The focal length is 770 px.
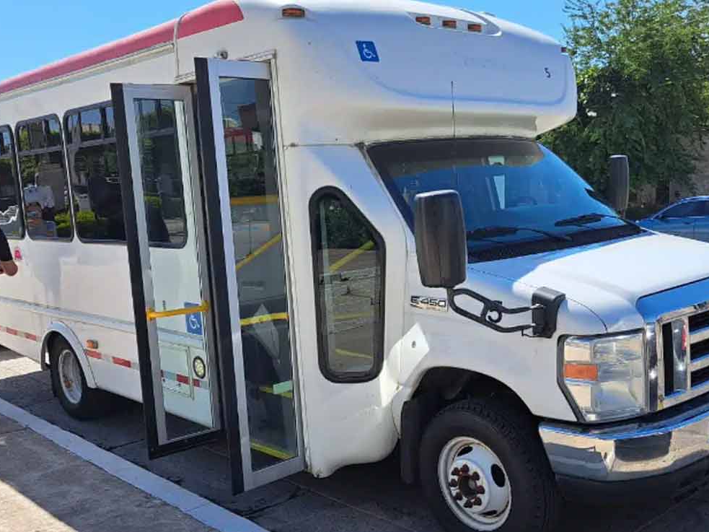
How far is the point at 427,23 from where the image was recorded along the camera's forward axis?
4.45 m

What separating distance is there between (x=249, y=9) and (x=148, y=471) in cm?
312

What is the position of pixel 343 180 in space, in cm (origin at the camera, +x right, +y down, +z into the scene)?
(-6, -45, 405)

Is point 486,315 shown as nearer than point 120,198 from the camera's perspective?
Yes

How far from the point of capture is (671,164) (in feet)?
73.7

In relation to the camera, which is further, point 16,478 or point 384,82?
point 16,478

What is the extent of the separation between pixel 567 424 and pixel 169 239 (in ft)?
9.22

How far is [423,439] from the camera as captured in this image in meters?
3.97

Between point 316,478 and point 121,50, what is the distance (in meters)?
3.21

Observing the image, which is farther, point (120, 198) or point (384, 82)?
point (120, 198)

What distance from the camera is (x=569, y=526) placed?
408 cm

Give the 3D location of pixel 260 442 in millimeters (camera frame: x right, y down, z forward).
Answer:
(-533, 994, 4352)

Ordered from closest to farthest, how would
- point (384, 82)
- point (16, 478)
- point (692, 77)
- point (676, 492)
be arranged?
point (676, 492) → point (384, 82) → point (16, 478) → point (692, 77)

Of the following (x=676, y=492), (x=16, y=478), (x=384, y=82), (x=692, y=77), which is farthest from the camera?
(x=692, y=77)

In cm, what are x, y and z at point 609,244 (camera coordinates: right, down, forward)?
(143, -12, 428)

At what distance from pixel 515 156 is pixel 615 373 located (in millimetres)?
1794

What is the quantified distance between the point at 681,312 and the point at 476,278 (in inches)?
37.1

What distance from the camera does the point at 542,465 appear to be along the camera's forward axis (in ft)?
11.7

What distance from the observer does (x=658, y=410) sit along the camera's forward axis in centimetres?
341

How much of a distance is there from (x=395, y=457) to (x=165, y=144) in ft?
8.23

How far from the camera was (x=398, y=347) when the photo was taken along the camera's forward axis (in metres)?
3.98

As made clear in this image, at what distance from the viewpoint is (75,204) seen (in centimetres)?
613

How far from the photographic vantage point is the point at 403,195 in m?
4.06
